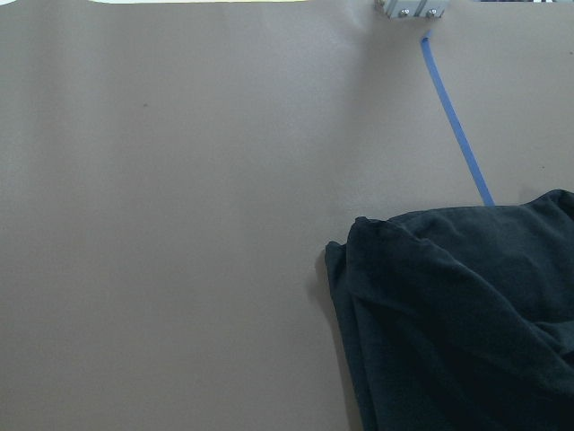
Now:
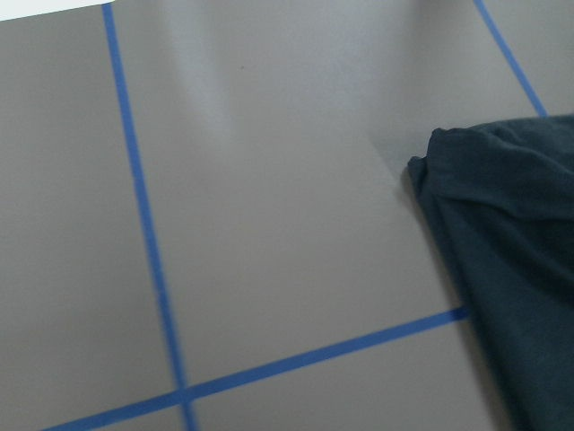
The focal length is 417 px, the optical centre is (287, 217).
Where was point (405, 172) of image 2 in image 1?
[321, 258]
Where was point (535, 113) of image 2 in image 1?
[479, 198]
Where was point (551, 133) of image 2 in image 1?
[494, 229]
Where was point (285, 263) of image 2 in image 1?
[152, 367]
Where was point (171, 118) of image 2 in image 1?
[39, 160]
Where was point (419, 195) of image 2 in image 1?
[334, 289]
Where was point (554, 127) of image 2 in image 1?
[498, 222]
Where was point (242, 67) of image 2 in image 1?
[144, 105]
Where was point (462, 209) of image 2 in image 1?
[380, 317]
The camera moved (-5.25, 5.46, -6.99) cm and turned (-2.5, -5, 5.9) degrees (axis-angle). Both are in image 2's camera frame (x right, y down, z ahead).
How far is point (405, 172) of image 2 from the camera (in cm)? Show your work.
In image 1: (321, 258)
Lens distortion: small
Without the rotation = (321, 258) rotated by (2.5, 5, -5.9) degrees = (361, 234)
Disparity in y = 234 - 172 = 62 px
Pixels from centre = 234 - 217 = 17 px
Depth = (focal length × move down - pixels from centre × move ahead) / disparity = (417 × 5.46 - 17 × (-6.99)) / 62 = (2276.82 - (-118.83)) / 62 = 2395.65 / 62 = 38.6 cm
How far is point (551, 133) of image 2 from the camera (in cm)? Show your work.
In image 1: (494, 229)
Lens distortion: small
Without the rotation = (494, 229) rotated by (2.5, 5, -5.9) degrees = (541, 187)
Disparity in y = 187 - 133 = 54 px
Pixels from centre = 187 - 217 = -30 px
Depth = (focal length × move down - pixels from centre × move ahead) / disparity = (417 × 5.46 - (-30) × (-6.99)) / 54 = (2276.82 - 209.7) / 54 = 2067.12 / 54 = 38.3 cm
